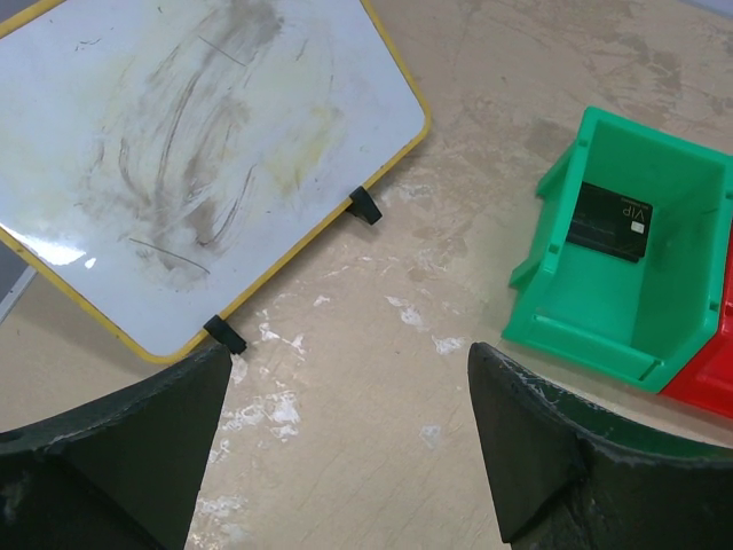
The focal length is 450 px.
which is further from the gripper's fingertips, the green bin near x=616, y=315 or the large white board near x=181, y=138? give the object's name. the green bin
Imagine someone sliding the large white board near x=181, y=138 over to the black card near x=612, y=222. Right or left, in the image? right
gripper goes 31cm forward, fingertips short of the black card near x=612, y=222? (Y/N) N
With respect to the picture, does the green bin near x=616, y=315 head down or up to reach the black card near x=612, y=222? up
